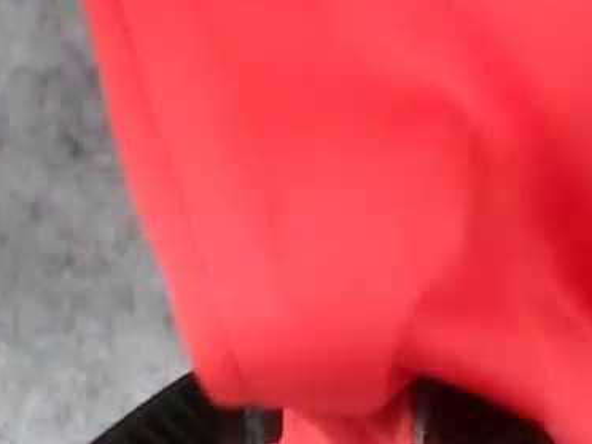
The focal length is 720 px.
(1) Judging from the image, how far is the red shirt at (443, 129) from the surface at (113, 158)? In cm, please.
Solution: 5.2 centimeters or so.
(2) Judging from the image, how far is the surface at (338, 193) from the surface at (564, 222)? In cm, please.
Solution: 3.5 centimeters or so.
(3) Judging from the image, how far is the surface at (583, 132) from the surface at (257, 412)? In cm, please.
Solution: 6.7 centimeters or so.
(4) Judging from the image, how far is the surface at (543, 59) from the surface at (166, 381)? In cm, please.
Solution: 9.3 centimeters or so.
